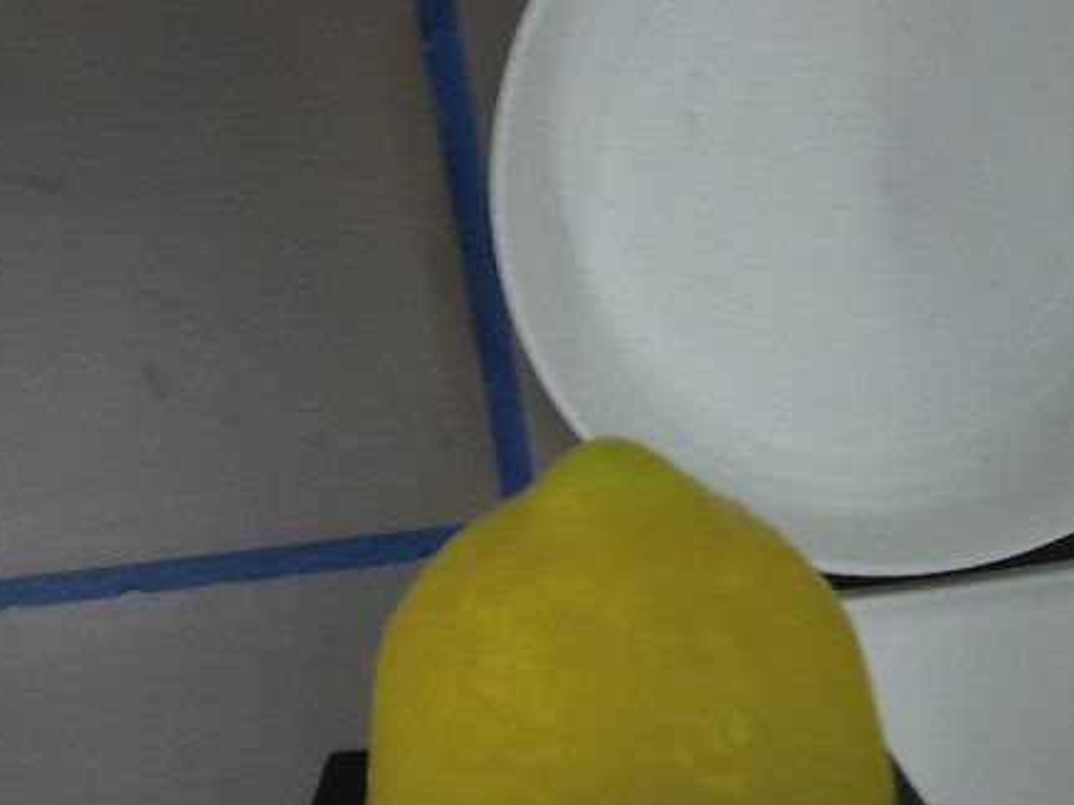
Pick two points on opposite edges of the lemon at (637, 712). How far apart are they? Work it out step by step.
True size ≈ 5.5 cm
Edge pixels: (374, 712), (875, 712)
Size in pixels = 875 - 374 = 501 px
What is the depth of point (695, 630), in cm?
11.4
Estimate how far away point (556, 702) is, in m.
0.112
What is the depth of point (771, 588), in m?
0.121
